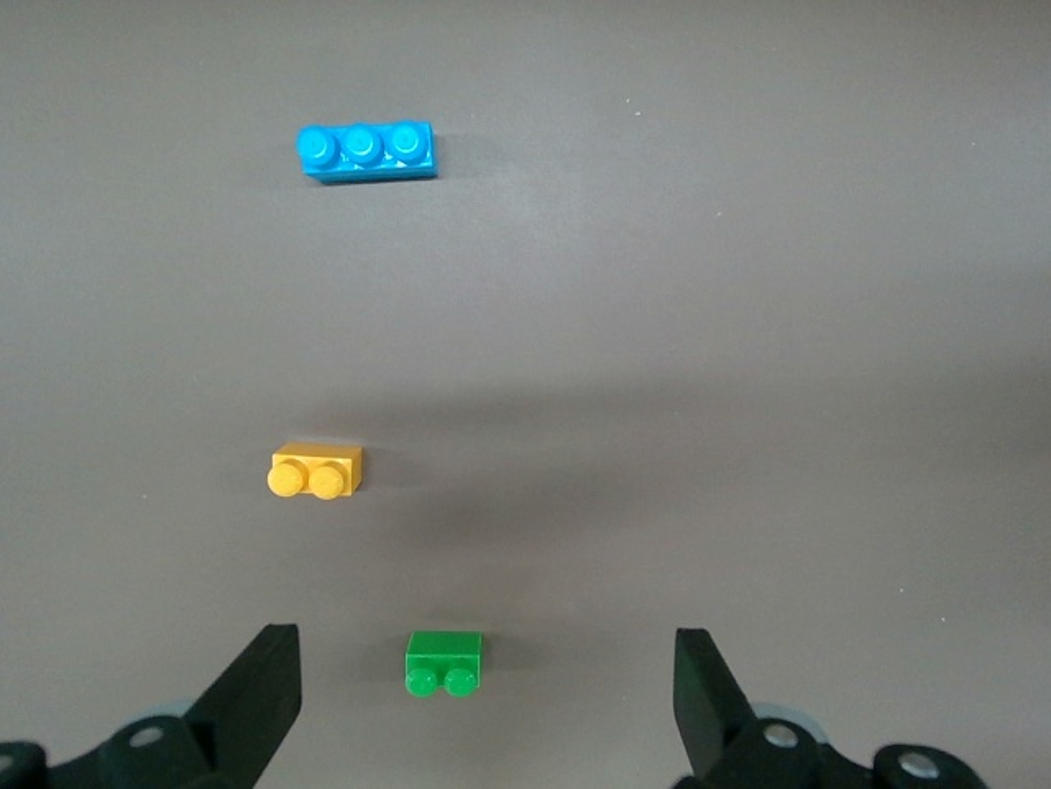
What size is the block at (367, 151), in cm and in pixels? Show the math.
True size ~ 9.5 cm
Opposite edges: (299, 155), (434, 148)
Apparent size = sqrt((434 - 299)**2 + (155 - 148)**2) = 135 px
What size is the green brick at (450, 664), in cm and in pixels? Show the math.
True size ~ 6.2 cm
Opposite edges: (406, 664), (480, 664)
Apparent size = 480 - 406 = 74 px
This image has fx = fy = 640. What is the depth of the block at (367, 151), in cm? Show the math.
Depth = focal length * true size / apparent size = 640 * 9.5 / 135 = 45.0 cm
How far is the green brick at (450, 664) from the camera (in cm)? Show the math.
Depth = focal length * true size / apparent size = 640 * 6.2 / 74 = 53.6 cm
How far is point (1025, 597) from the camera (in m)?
0.589
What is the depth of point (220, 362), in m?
0.519
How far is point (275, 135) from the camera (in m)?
0.487
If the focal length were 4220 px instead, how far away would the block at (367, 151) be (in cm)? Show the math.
Depth = focal length * true size / apparent size = 4220 * 9.5 / 135 = 297.0 cm
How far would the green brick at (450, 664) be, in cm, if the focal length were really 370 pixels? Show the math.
Depth = focal length * true size / apparent size = 370 * 6.2 / 74 = 31.0 cm
